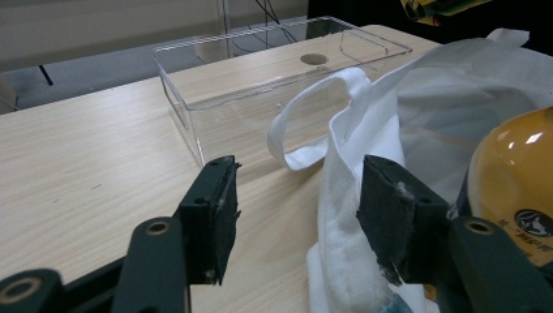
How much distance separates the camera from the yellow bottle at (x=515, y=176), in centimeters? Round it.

10cm

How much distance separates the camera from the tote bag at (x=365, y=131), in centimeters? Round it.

18cm

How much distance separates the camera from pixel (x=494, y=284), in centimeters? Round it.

5cm

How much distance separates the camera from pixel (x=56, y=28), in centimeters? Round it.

115cm

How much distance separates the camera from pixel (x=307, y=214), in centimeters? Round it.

24cm

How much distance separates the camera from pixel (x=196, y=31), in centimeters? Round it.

148cm

